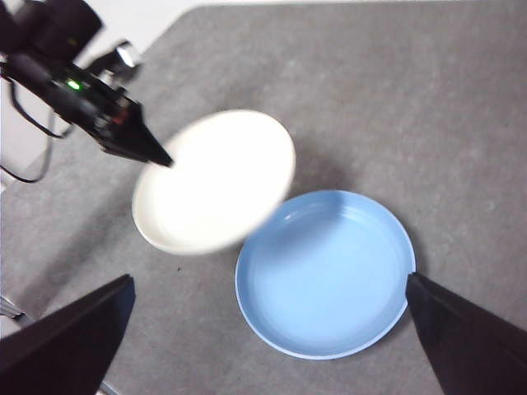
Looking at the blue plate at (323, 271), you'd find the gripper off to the left in this shot.
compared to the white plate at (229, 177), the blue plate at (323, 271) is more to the right in this shot.
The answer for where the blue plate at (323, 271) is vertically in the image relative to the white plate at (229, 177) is down.
